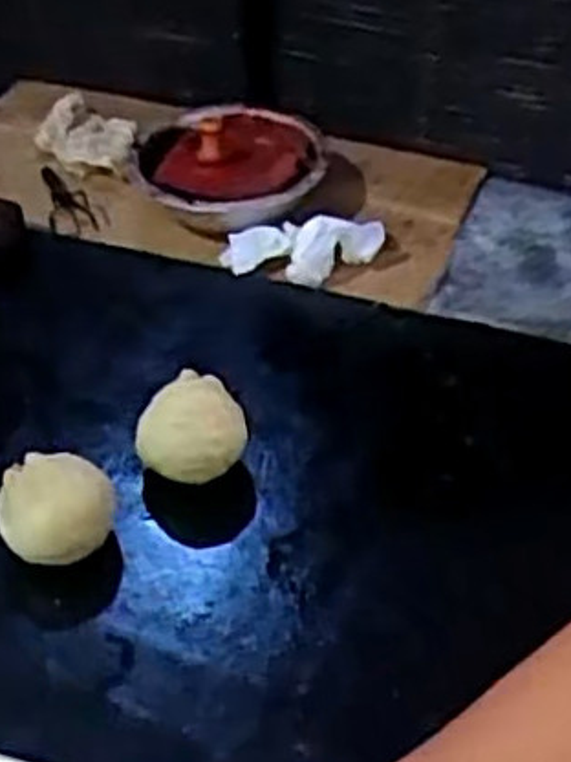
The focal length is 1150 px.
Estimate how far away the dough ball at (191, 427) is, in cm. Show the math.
Edges: (191, 370), (191, 485)
Real size ≈ 8.1 cm
Apparent size = 485 - 370 = 115 px
Distance from the camera = focal length × real size / apparent size = 1150 × 8.1 / 115 = 81.0 cm
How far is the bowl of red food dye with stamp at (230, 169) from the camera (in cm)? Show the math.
Edges: (132, 164), (327, 164)
Real size ≈ 18.3 cm
Apparent size = 327 - 132 = 195 px
Distance from the camera = focal length × real size / apparent size = 1150 × 18.3 / 195 = 107.9 cm
